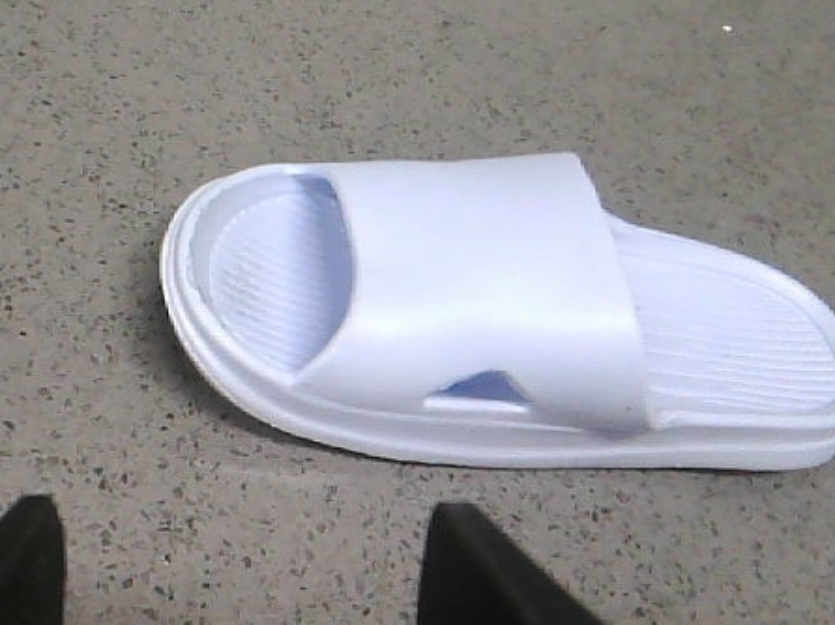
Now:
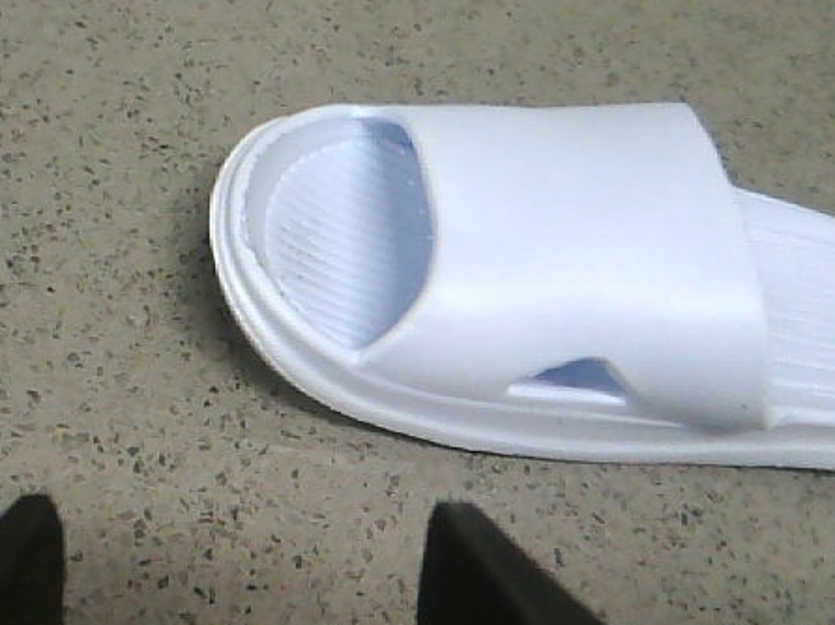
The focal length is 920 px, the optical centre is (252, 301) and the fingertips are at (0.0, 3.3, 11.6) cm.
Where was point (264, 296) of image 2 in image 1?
[209, 329]
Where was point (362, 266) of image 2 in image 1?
[297, 303]
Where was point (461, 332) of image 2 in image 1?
[380, 352]
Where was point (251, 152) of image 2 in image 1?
[196, 207]
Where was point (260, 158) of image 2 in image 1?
[203, 212]
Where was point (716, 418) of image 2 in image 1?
[606, 421]
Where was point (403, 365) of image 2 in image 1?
[332, 384]
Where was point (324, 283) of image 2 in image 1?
[264, 318]
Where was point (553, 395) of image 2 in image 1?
[464, 406]
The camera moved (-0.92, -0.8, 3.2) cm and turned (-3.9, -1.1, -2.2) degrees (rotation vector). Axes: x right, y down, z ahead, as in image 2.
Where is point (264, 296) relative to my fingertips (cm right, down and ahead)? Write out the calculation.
In image 1: (209, 329)
Lens distortion: small
Corrected for the turn = (209, 329) rotated by (3.9, 1.1, 2.2) degrees = (227, 265)
Disparity in x = 227 - 264 = -37 px
Pixels from centre = 227 - 252 = -25 px
Depth = (focal length * move right - pixels from centre * move ahead) / disparity = (920 * (-0.92) - (-25) * 3.2) / (-37) = (-846.4 - (-80)) / (-37) = -766.4 / (-37) = 20.7 cm
Right of the camera = (x - centre x) * depth / focal length = (264 - 252) * 20.7 / 920 = 0.3 cm
Down from the camera = (y - centre y) * depth / focal length = (296 - 301) * 20.7 / 920 = -0.1 cm
Offset = (right, down, depth) - fingertips = (0.3, -0.1, 20.7) - (0.0, 3.3, 11.6) = (0.3, -3.4, 9.1) cm
Is that point where the fingertips would close? no
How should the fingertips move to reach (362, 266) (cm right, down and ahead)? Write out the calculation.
In image 1: (297, 303)
Lens distortion: small
Corrected for the turn = (297, 303) rotated by (3.9, 1.1, 2.2) degrees = (316, 242)
Disparity in x = 316 - 362 = -46 px
Pixels from centre = 316 - 252 = 64 px
Depth = (focal length * move right - pixels from centre * move ahead) / disparity = (920 * (-0.92) - 64 * 3.2) / (-46) = (-846.4 - 204.8) / (-46) = -1051.2 / (-46) = 22.9 cm
Right of the camera = (x - centre x) * depth / focal length = (362 - 252) * 22.9 / 920 = 2.7 cm
Down from the camera = (y - centre y) * depth / focal length = (266 - 301) * 22.9 / 920 = -0.9 cm
Offset = (right, down, depth) - fingertips = (2.7, -0.9, 22.9) - (0.0, 3.3, 11.6) = (2.7, -4.2, 11.3) cm
Is that point where the fingertips would close? no
